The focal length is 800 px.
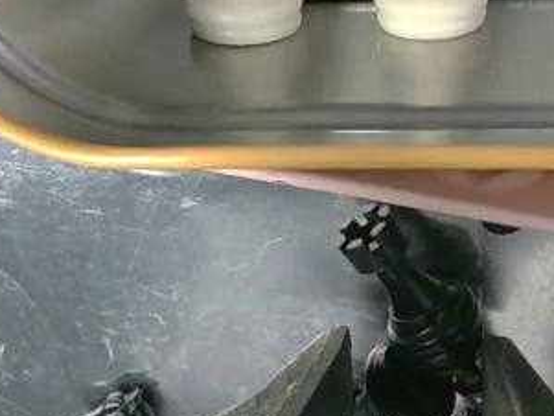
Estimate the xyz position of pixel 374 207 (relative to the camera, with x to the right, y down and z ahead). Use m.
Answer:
(0.018, 0.000, 0.147)

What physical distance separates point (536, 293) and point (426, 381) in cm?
2.7

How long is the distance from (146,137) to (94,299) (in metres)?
0.090

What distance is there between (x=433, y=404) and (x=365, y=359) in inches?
0.78

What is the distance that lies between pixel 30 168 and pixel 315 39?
2.65 inches

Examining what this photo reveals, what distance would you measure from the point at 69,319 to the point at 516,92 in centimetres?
11.8

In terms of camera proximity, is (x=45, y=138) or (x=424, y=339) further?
(x=424, y=339)

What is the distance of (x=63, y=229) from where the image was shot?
162 mm

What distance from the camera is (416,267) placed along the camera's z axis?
145 millimetres

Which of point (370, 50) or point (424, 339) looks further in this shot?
point (424, 339)

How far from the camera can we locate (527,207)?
8.9 centimetres

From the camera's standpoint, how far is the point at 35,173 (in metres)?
0.156

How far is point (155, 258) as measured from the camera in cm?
16.2

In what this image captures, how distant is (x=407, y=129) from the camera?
8.0 cm

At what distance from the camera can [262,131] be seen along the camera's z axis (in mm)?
85

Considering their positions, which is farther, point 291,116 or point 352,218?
point 352,218

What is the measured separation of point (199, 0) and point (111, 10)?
1.2 centimetres

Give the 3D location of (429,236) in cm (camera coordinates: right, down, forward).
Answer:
(2.8, 0.5, 14.6)

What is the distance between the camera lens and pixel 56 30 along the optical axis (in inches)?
3.95

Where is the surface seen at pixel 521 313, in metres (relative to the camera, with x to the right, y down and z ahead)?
(0.048, 0.021, 0.151)

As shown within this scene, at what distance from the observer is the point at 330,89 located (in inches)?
3.67
